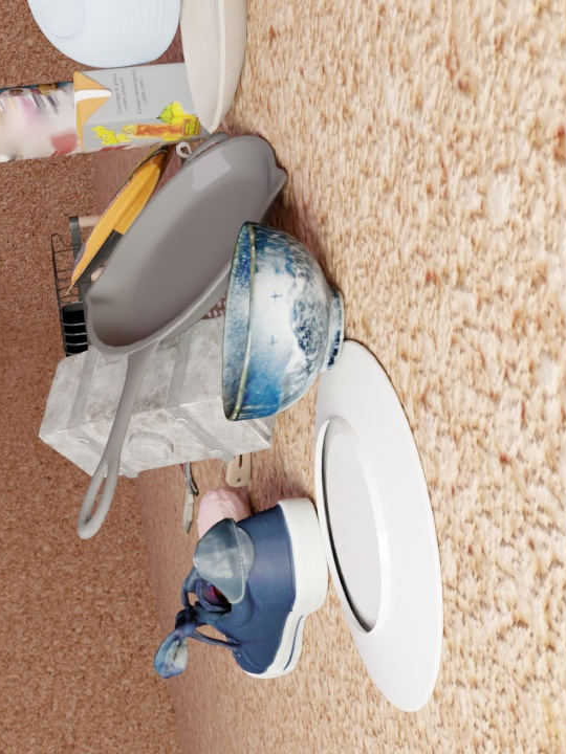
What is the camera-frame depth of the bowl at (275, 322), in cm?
55.3
